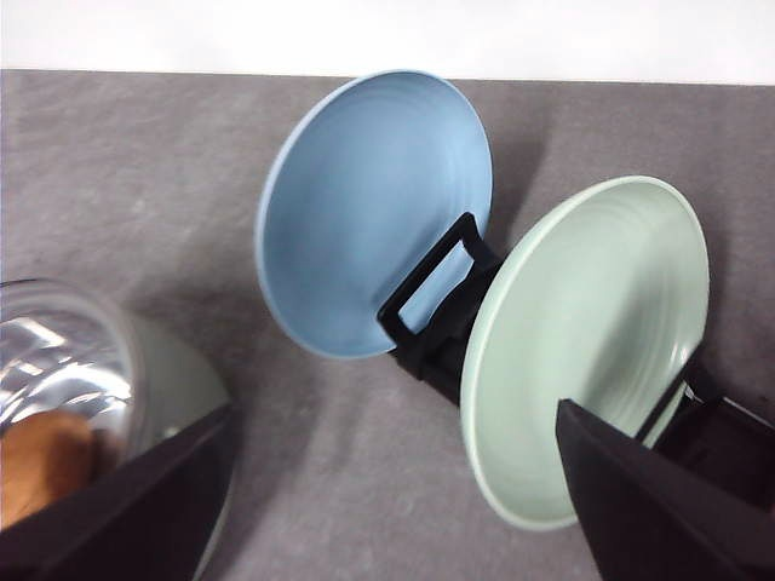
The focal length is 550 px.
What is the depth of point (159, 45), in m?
0.68
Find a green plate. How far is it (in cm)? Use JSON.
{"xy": [593, 314], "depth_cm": 33.1}
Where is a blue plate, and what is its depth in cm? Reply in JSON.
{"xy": [385, 160], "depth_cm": 38.2}
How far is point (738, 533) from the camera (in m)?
0.07
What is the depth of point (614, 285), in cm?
33.4
